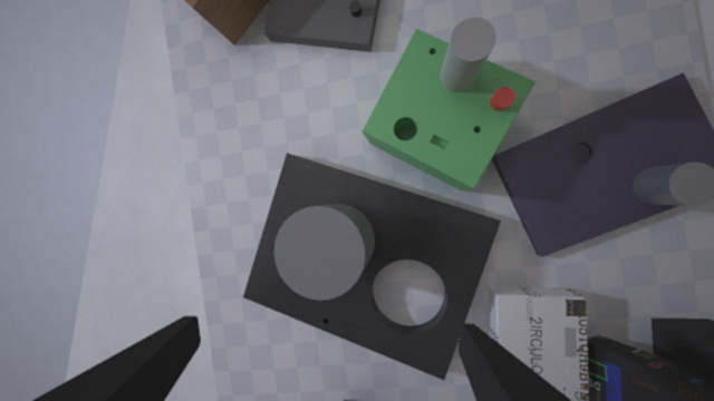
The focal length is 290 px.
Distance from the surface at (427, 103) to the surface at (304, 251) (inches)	4.6
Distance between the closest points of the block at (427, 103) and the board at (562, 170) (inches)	0.3
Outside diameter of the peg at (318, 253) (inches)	2.1
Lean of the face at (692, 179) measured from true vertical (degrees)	90
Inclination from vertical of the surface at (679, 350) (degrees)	0
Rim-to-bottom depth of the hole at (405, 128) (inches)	0.8
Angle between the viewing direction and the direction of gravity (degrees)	9
